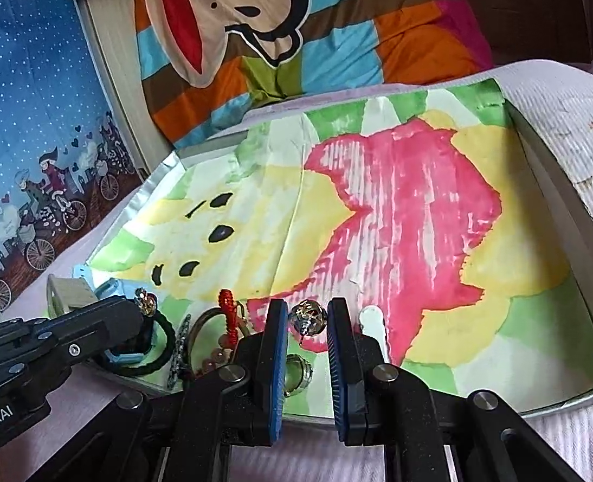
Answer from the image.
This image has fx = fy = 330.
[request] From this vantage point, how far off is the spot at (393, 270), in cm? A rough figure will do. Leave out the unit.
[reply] 19
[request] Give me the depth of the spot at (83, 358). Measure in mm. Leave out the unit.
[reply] 110
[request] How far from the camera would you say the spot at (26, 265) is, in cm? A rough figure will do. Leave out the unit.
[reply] 70
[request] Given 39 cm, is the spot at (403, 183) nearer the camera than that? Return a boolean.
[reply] true
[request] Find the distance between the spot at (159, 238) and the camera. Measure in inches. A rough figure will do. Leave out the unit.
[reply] 11
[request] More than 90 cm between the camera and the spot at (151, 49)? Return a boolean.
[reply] true
